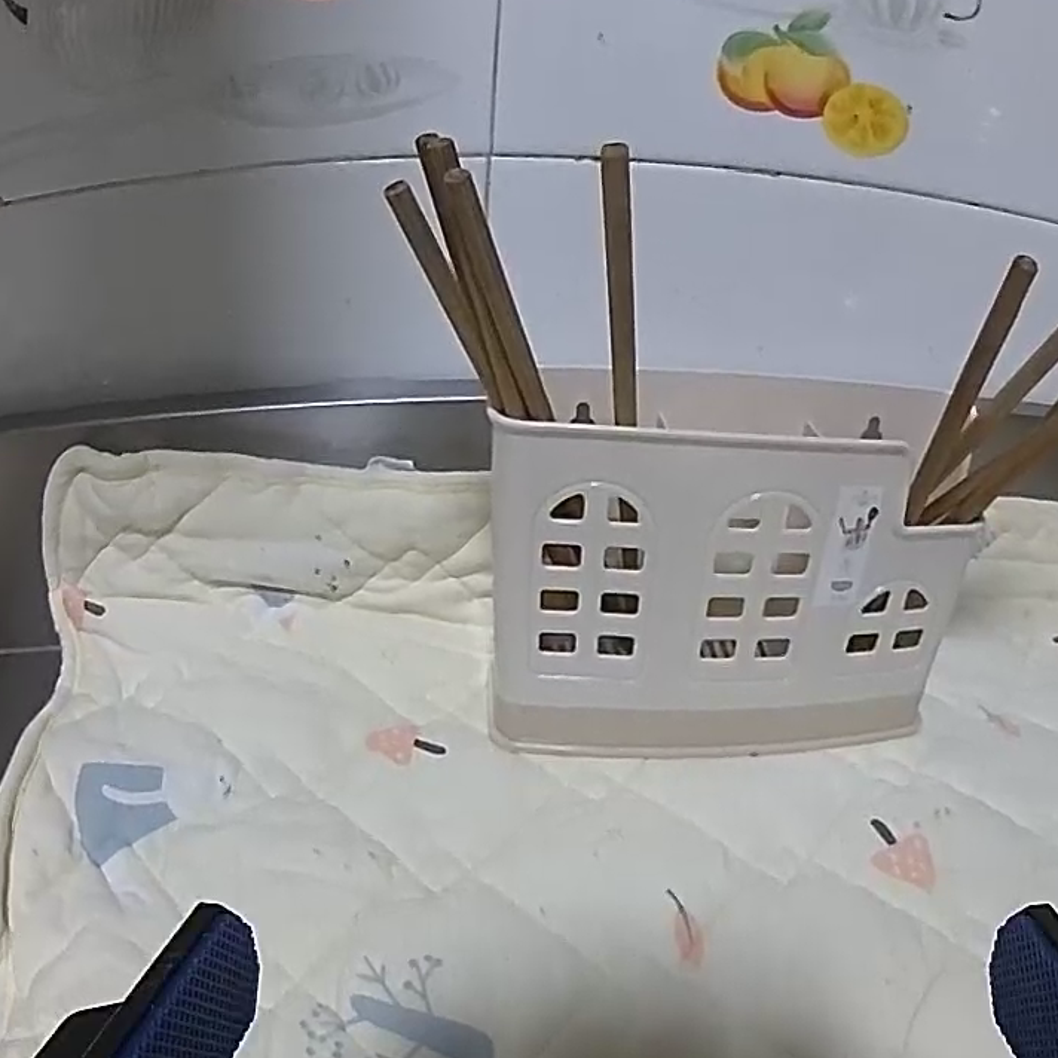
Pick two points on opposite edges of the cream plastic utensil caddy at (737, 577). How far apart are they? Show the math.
Real size ≈ 15.4 cm
Edge pixels: (736, 376), (738, 752)
Size in the image = √((738 - 736)² + (752 - 376)²) = 376 px
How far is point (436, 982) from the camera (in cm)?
27.6
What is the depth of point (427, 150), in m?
0.22
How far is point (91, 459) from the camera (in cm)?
34.5
